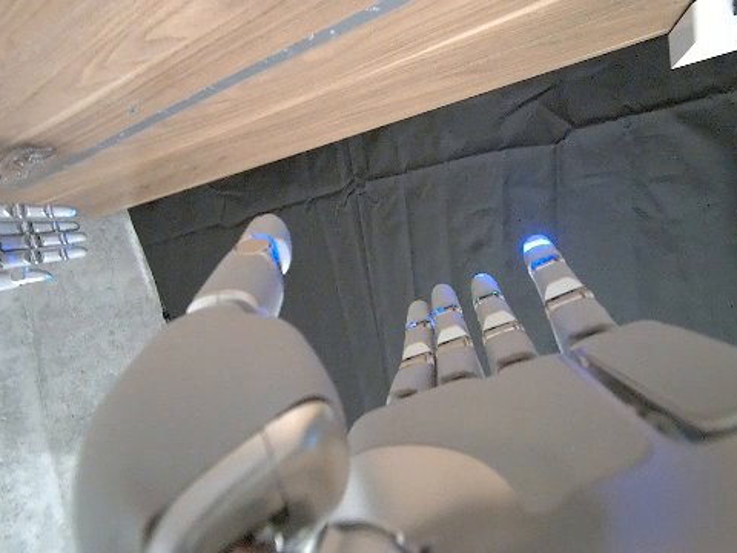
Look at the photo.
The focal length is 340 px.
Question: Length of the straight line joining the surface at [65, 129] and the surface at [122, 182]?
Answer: approx. 0.247 m

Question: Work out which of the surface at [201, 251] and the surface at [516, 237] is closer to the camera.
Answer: the surface at [516, 237]

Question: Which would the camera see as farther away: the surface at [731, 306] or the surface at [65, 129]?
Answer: the surface at [731, 306]

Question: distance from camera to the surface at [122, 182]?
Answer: approx. 0.726 m

